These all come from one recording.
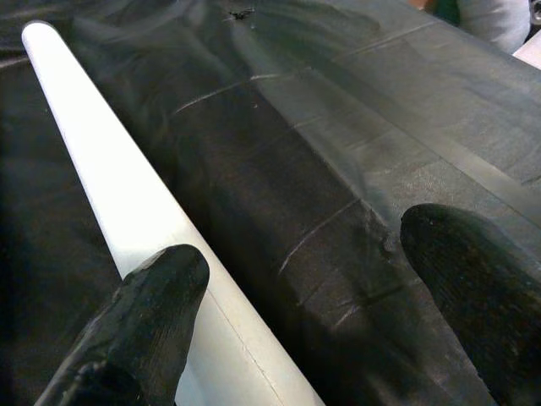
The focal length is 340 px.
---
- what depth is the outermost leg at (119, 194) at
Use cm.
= 12.6
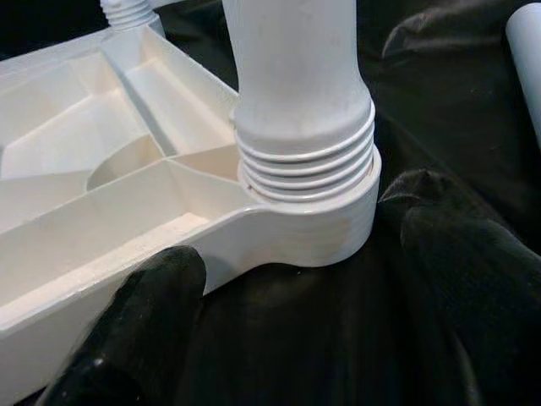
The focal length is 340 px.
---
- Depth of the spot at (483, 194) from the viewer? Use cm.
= 16.4
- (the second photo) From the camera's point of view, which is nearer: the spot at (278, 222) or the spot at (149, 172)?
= spot at (278, 222)
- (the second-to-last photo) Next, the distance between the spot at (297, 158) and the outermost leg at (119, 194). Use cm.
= 7.2
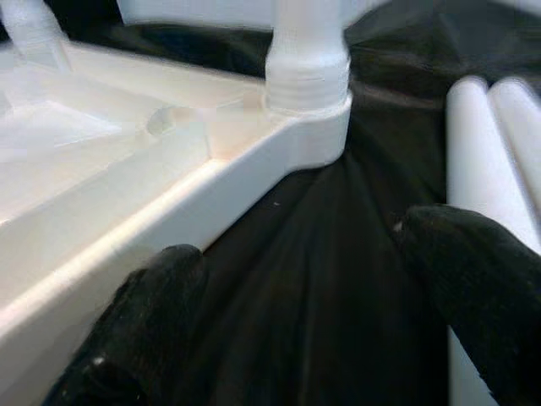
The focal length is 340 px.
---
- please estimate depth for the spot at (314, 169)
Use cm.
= 22.1
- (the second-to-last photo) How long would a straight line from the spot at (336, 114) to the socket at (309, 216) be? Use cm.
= 3.7
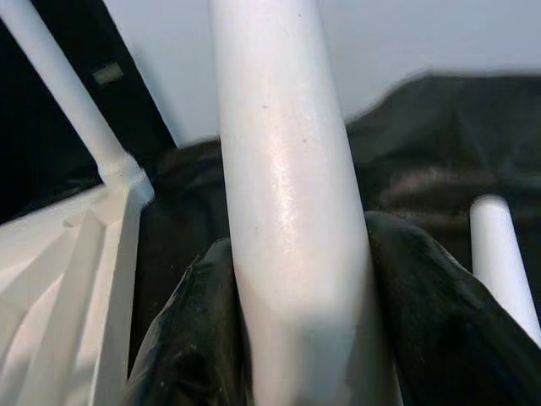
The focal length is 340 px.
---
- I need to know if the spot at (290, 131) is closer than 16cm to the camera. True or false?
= true
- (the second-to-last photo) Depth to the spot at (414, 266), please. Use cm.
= 9.5
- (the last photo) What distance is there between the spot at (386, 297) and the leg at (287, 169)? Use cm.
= 3.4
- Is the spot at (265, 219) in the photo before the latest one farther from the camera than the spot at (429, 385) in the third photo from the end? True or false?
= true
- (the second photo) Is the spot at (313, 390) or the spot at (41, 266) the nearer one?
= spot at (313, 390)
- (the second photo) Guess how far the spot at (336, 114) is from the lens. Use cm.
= 10.6
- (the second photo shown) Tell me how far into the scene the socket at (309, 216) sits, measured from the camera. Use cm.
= 12.2
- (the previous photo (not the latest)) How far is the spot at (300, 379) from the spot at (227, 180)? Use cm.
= 8.2
